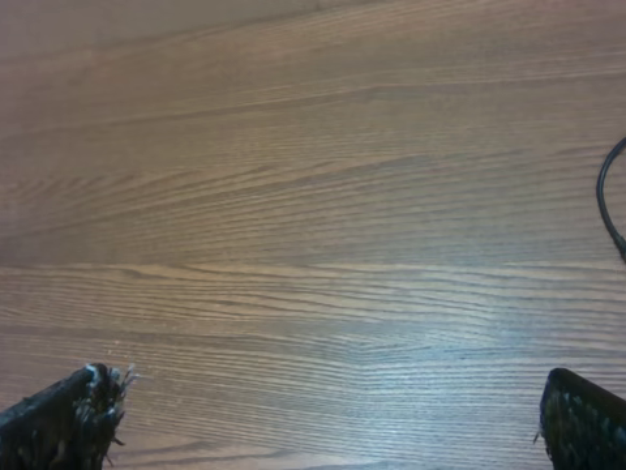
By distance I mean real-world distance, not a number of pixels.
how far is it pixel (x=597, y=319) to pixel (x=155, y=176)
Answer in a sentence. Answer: The real-world distance between pixel (x=597, y=319) and pixel (x=155, y=176) is approximately 484 millimetres.
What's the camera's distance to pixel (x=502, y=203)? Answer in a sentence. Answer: The range from the camera to pixel (x=502, y=203) is 383 millimetres.
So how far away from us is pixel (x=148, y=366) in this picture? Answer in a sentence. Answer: Pixel (x=148, y=366) is at a depth of 418 millimetres.
